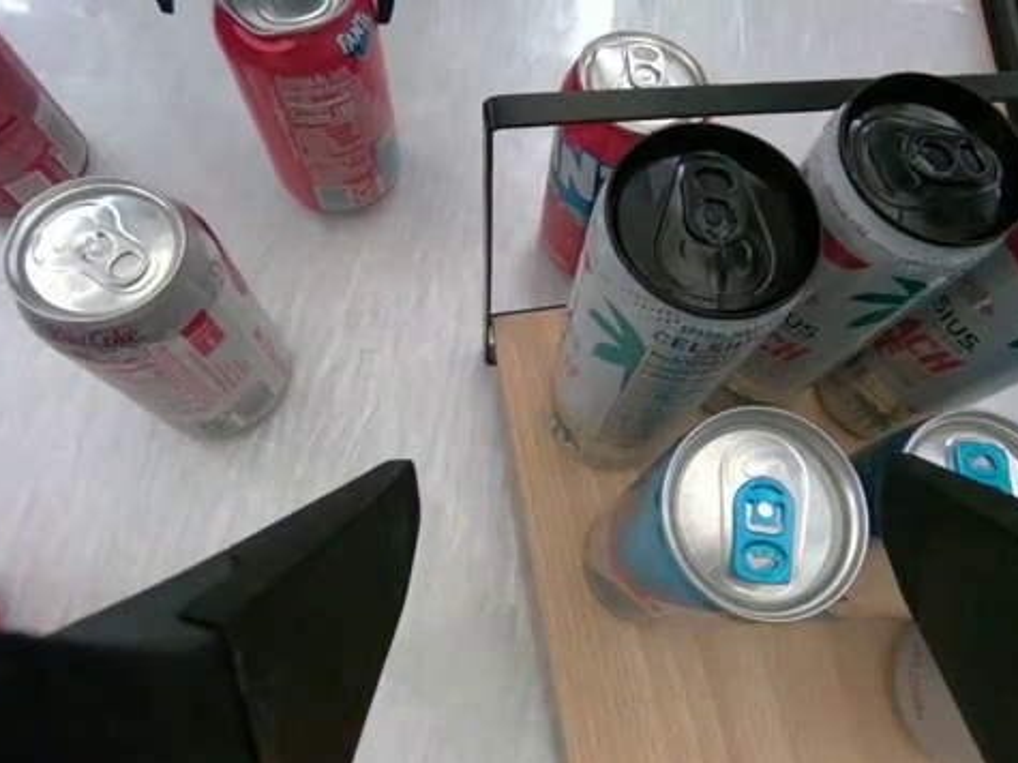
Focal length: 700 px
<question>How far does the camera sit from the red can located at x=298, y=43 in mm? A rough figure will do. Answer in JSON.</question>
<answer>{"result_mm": 270}</answer>
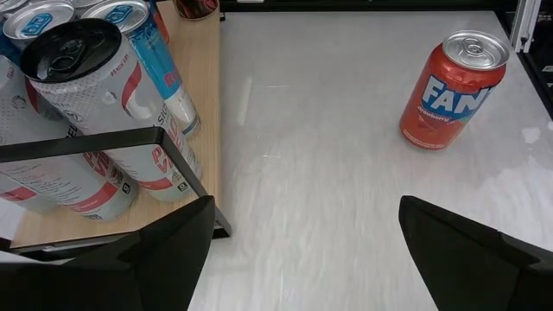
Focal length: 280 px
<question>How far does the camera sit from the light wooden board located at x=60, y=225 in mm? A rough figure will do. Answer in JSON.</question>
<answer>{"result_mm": 262}</answer>
